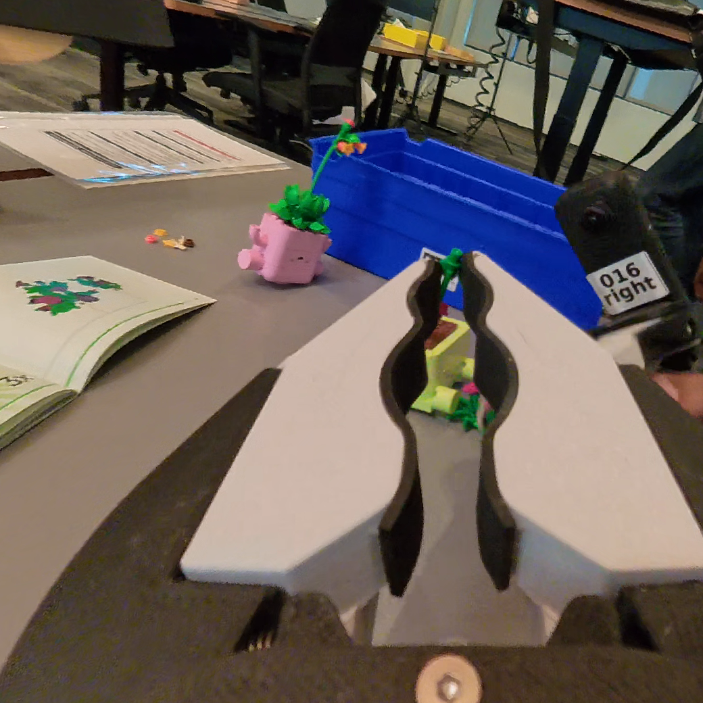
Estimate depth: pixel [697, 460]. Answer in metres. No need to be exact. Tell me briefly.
The estimated depth of pixel [697, 460] from the camera is 0.07 m.

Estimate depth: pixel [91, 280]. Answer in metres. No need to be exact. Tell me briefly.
The estimated depth of pixel [91, 280] from the camera is 0.40 m.

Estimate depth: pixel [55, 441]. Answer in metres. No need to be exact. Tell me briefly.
The estimated depth of pixel [55, 441] from the camera is 0.30 m.

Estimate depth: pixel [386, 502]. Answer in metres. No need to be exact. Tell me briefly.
The estimated depth of pixel [386, 502] from the camera is 0.07 m.

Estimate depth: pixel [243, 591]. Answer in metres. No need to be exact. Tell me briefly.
The estimated depth of pixel [243, 591] from the camera is 0.07 m.

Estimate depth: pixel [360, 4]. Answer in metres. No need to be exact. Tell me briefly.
The estimated depth of pixel [360, 4] from the camera is 2.11 m.

